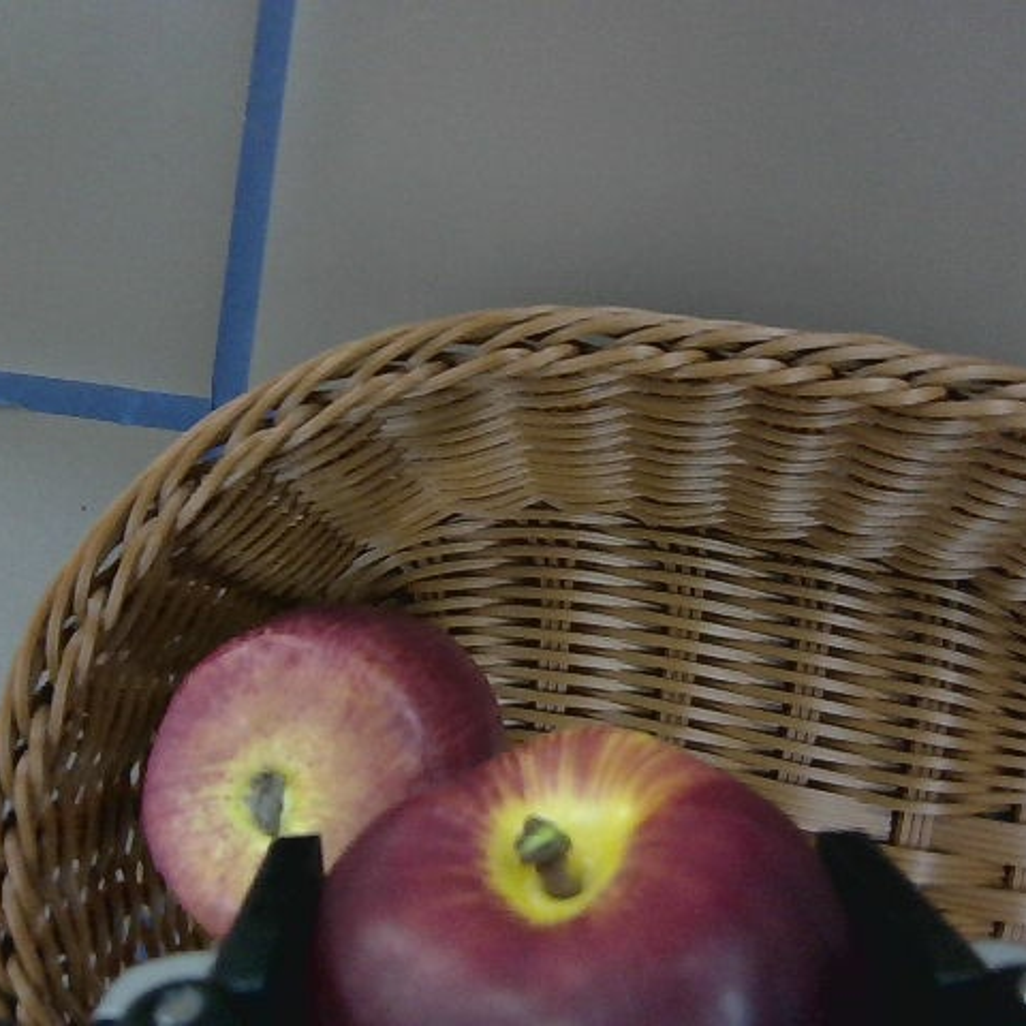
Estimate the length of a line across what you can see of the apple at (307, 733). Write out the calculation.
Physical size ≈ 7.5 cm
Opposite edges: (146, 840), (451, 638)
Size in pixels = sqrt((451 - 146)^2 + (840 - 638)^2) = 366 px
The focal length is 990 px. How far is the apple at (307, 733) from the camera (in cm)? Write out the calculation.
Distance from the camera = focal length * physical size / size in pixels = 990 * 7.5 / 366 = 20.3 cm
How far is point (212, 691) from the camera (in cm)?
19.7
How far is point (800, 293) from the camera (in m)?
0.267
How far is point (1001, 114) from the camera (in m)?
0.266
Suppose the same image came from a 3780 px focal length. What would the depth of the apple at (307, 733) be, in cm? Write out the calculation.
Distance from the camera = focal length * physical size / size in pixels = 3780 * 7.5 / 366 = 77.5 cm
